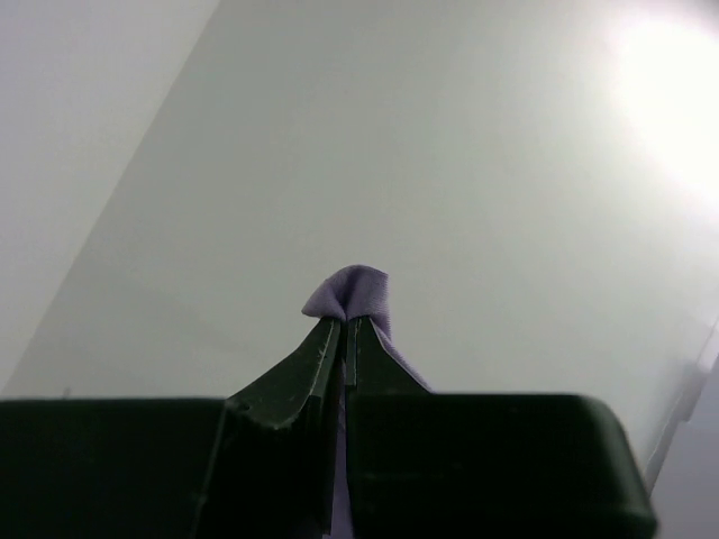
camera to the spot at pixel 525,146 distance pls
About 98.1 centimetres
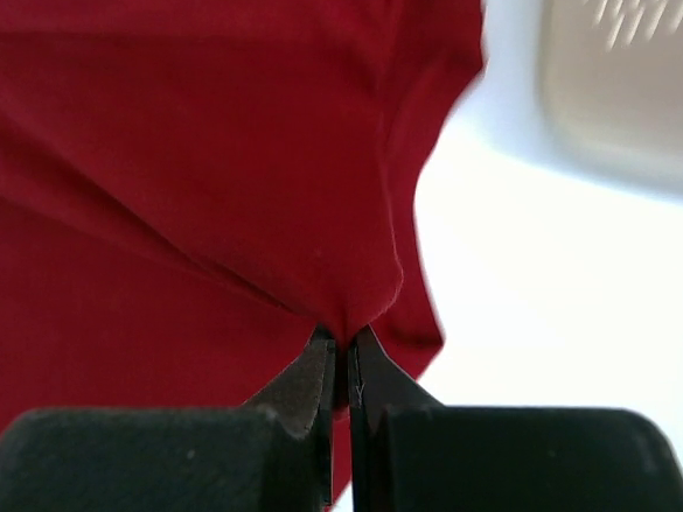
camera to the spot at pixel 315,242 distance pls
About 19.6 centimetres
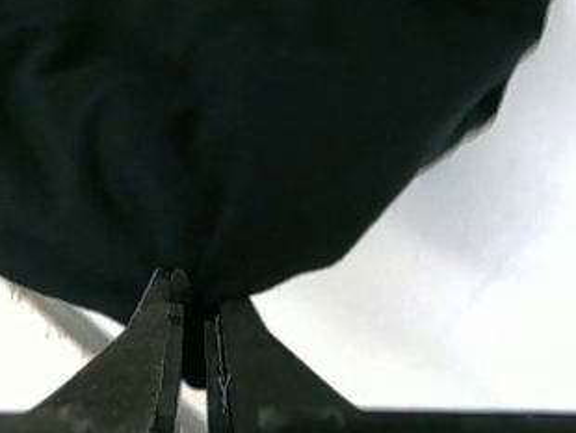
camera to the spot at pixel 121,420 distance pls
About 7.6 centimetres
